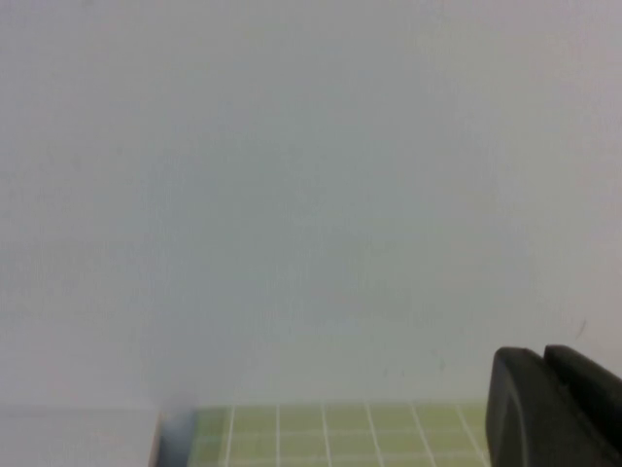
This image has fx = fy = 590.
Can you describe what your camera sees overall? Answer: A plain, pale grey upright surface fills most of the view. Along the bottom there is a greenish-tan area with light grid lines, with a pale grey shape to its left. A dark part, likely your gripper, shows at the lower right.
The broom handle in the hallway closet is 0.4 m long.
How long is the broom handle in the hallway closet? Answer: 0.4 m
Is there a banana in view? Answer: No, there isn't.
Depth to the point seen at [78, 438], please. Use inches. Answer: Roughly 24.5 inches
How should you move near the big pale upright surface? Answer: Approach it slowly and avoid pressing or scraping your gripper against it.
